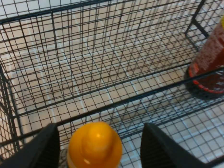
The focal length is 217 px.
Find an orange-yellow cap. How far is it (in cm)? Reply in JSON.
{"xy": [94, 145], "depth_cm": 10.4}
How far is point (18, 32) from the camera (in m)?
0.418
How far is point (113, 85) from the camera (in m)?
0.371
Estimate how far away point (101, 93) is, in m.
0.363
